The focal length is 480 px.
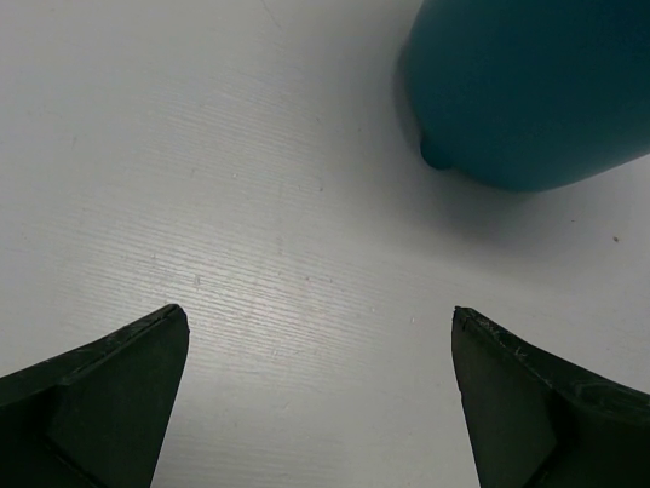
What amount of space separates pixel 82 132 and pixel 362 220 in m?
0.210

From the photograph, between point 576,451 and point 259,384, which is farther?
point 259,384

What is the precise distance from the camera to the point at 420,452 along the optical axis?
34.4 centimetres

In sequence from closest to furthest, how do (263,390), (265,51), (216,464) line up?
(216,464)
(263,390)
(265,51)

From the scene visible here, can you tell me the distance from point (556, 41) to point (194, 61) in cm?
25.3

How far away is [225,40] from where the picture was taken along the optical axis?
1.253 feet

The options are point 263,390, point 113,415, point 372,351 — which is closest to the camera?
point 113,415

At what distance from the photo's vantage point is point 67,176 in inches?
12.54

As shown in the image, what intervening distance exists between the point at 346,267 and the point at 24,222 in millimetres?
218

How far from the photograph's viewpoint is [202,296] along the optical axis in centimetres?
32.6

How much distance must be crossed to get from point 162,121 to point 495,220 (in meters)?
0.287

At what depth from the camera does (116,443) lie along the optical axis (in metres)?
0.102

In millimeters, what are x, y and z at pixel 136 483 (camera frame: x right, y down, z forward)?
(-45, 57, 111)

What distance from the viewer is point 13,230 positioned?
300 millimetres

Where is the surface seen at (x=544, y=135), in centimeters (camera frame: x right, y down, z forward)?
(14.5, -7.2, 31.2)

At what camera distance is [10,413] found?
2.74 inches

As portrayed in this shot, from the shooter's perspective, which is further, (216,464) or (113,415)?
(216,464)

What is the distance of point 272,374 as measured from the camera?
32.6cm

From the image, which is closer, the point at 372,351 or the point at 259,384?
the point at 259,384

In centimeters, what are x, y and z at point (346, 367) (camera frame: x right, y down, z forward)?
(1.6, 9.0, 34.4)

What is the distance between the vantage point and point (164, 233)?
32.9cm

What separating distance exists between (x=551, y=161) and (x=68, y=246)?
0.332 metres
